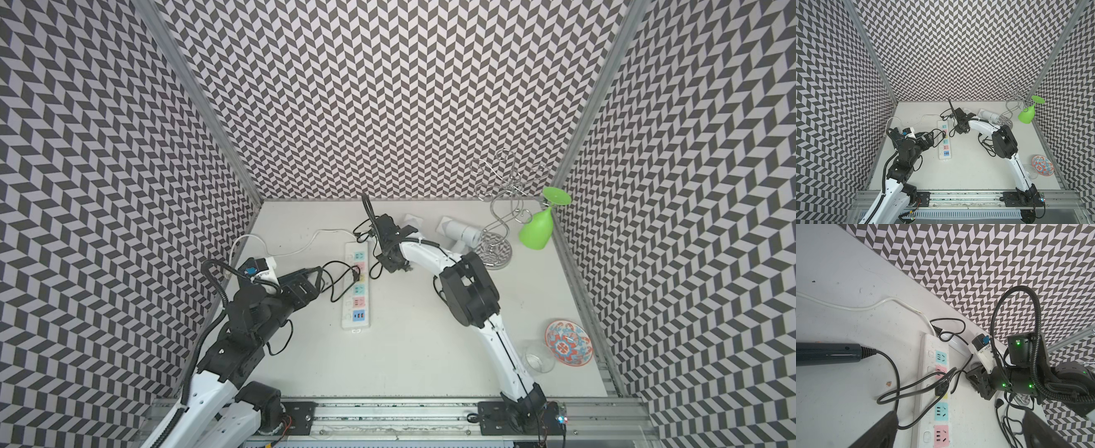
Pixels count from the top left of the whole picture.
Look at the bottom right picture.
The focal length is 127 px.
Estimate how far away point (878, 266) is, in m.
0.420
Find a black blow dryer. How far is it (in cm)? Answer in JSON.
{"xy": [809, 354], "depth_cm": 19.0}
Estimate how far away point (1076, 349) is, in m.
0.768
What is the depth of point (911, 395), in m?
0.263
